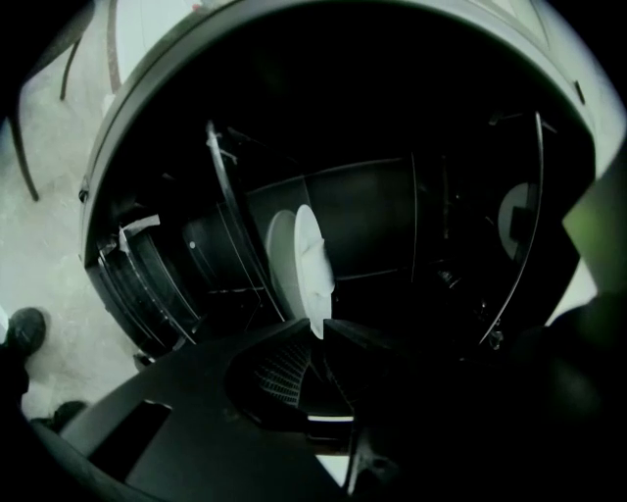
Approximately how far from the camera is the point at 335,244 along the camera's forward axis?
0.32 m

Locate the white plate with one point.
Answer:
[302,257]

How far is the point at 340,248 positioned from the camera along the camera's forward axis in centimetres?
32.7

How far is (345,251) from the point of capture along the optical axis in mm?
329

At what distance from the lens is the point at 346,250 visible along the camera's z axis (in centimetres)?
32.7
